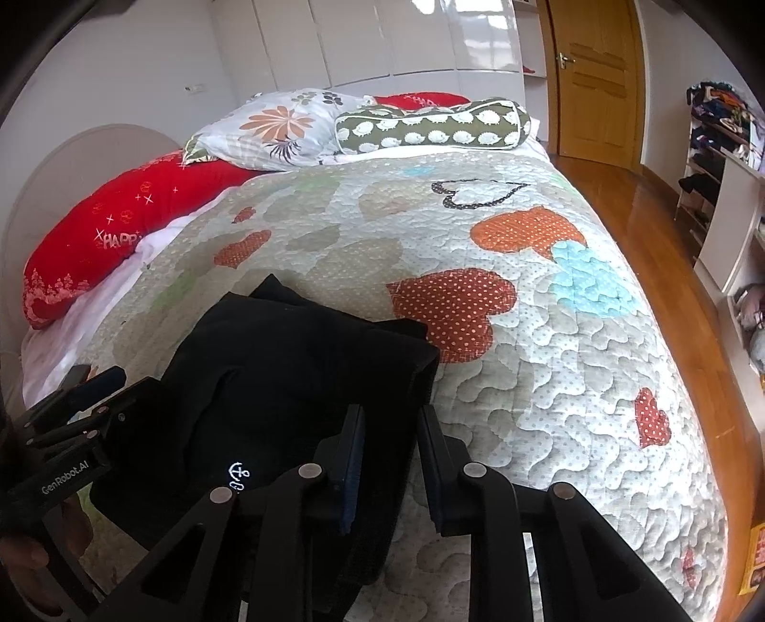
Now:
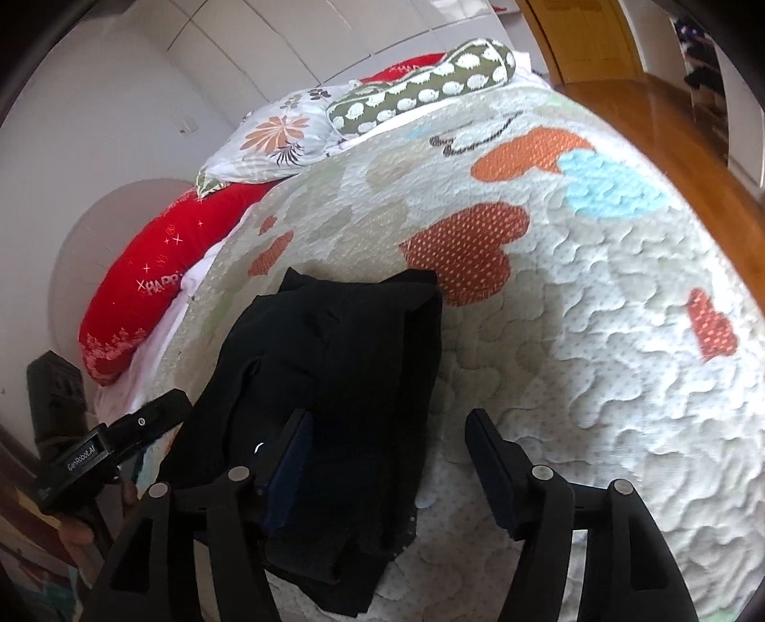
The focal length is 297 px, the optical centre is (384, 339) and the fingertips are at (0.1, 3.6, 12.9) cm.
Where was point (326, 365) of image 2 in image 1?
[326, 400]
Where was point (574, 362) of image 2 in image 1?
[537, 434]
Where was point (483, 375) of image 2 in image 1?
[457, 431]
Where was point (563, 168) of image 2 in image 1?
[556, 255]
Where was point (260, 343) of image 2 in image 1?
[243, 352]
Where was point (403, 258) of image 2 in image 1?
[390, 299]
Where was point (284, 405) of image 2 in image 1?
[274, 431]
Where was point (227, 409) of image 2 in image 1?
[195, 412]
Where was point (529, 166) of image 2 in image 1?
[525, 245]
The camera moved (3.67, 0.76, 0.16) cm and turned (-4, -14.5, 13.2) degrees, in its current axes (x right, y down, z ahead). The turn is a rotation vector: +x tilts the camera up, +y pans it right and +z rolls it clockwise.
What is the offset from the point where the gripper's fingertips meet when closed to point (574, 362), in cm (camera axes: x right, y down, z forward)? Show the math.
Same point in image 1: (537, 434)
Lens distortion: noticeable, but triangulation still works here
With the camera's turn undone = (537, 434) rotated by (4, 14.5, -13.2) degrees = (665, 375)
Shift in x = 665 − 574 = 91 px
Pixels from centre = 665 − 384 = 281 px
Depth = (focal length × move right − pixels from centre × move ahead) ÷ shift = (297 × 3.67 − 281 × 0.16) ÷ 91 = (1089.99 − 44.96) ÷ 91 = 1045.03 ÷ 91 = 11.5 cm
Right of the camera ≈ 8.7 cm
Down from the camera ≈ 1.1 cm
From the fingertips = (right, down, depth) − fingertips = (8.7, 1.1, 11.5) − (0.1, 3.6, 12.9) = (8.6, -2.5, -1.4) cm
Between the fingers? no
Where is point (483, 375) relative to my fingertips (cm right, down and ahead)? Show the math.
Same point in image 1: (457, 431)
Lens distortion: small
With the camera's turn undone = (457, 431) rotated by (4, 14.5, -13.2) degrees = (561, 388)
Shift in x = 561 − 483 = 78 px
Pixels from centre = 561 − 384 = 177 px
Depth = (focal length × move right − pixels from centre × move ahead) ÷ shift = (297 × 3.67 − 177 × 0.16) ÷ 78 = (1089.99 − 28.32) ÷ 78 = 1061.67 ÷ 78 = 13.6 cm
Right of the camera ≈ 4.8 cm
Down from the camera ≈ 1.7 cm
From the fingertips = (right, down, depth) − fingertips = (4.8, 1.7, 13.6) − (0.1, 3.6, 12.9) = (4.7, -1.9, 0.7) cm
Between the fingers? maybe
